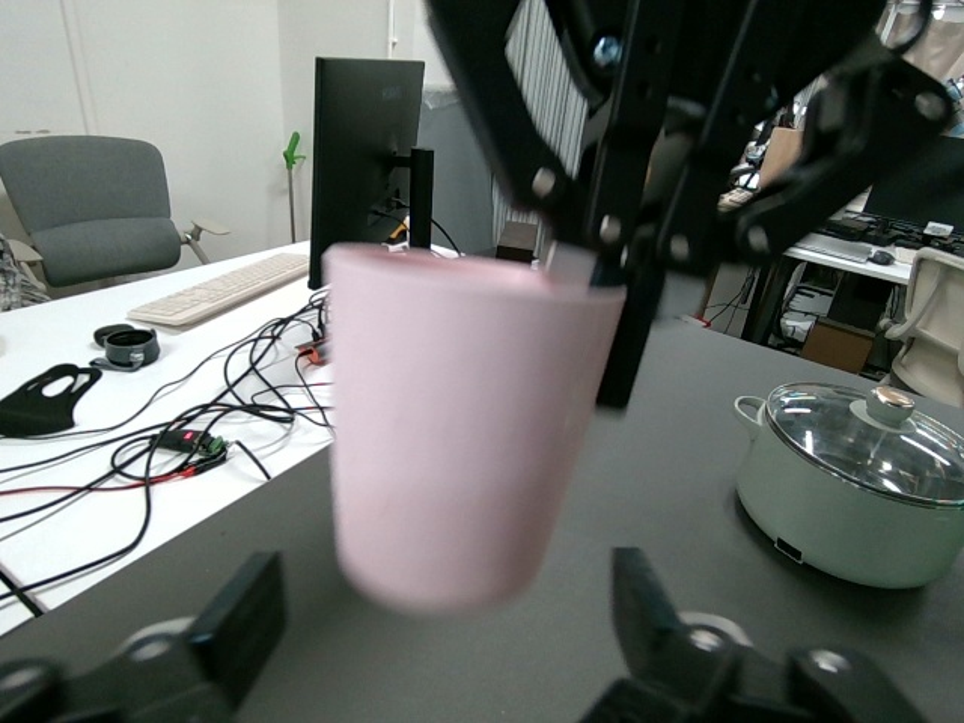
Q: Up or down, in the image from the gripper's camera, to point the fingers at the pink cup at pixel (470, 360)?
A: up
Q: Lateral offset, tool tip to the pink cup? Measure in mm. Just the number. Positive means right.
A: 7
